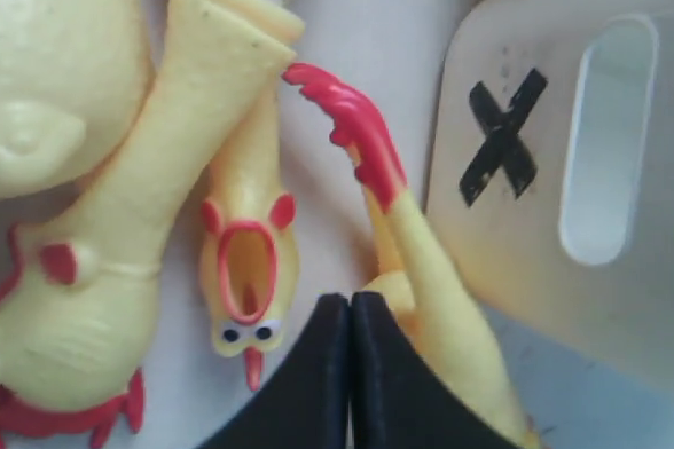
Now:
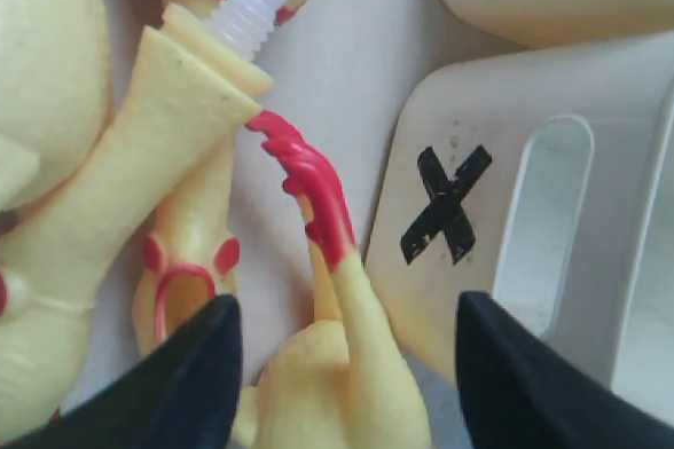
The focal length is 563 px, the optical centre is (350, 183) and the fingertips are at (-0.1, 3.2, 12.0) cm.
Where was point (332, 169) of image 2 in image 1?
[374, 108]
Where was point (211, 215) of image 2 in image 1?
[262, 172]
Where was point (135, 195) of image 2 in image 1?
[183, 155]
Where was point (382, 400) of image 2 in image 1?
[448, 335]
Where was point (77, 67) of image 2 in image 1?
[108, 31]
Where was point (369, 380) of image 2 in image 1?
[435, 318]
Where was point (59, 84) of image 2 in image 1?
[92, 48]
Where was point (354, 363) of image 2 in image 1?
[419, 303]
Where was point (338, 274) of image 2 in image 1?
[392, 214]
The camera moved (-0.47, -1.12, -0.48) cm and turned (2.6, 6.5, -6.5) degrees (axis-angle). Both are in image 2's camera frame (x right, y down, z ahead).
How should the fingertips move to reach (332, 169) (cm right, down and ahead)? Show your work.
In image 1: (374, 108)
Lens distortion: small
With the camera's turn undone = (374, 108) rotated by (-2.6, -6.5, 6.5) degrees = (317, 133)
Shift in y = 133 - 169 = -36 px
Pixels from centre = 133 - 183 = -50 px
Depth = (focal length * move down - pixels from centre * move ahead) / shift = (563 * (-1.12) - (-50) * (-0.48)) / (-36) = (-630.56 - 24) / (-36) = -654.56 / (-36) = 18.2 cm
Right of the camera = (x - centre x) * depth / focal length = (332 - 350) * 18.2 / 563 = -0.6 cm
Down from the camera = (y - centre y) * depth / focal length = (169 - 183) * 18.2 / 563 = -0.5 cm
Offset = (right, down, depth) - fingertips = (-0.6, -0.5, 18.2) - (-0.1, 3.2, 12.0) = (-0.5, -3.7, 6.2) cm
Between the fingers? no
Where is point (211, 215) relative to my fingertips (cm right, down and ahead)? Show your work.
In image 1: (262, 172)
Lens distortion: small
With the camera's turn undone = (262, 172) rotated by (-2.6, -6.5, 6.5) degrees = (196, 184)
Shift in y = 184 - 215 = -31 px
Pixels from centre = 184 - 183 = 1 px
Depth = (focal length * move down - pixels from centre * move ahead) / shift = (563 * (-1.12) - 1 * (-0.48)) / (-31) = (-630.56 - (-0.48)) / (-31) = -630.08 / (-31) = 20.3 cm
Right of the camera = (x - centre x) * depth / focal length = (211 - 350) * 20.3 / 563 = -5.0 cm
Down from the camera = (y - centre y) * depth / focal length = (215 - 183) * 20.3 / 563 = 1.2 cm
Offset = (right, down, depth) - fingertips = (-5.0, 1.2, 20.3) - (-0.1, 3.2, 12.0) = (-4.9, -2.0, 8.3) cm
Between the fingers? no
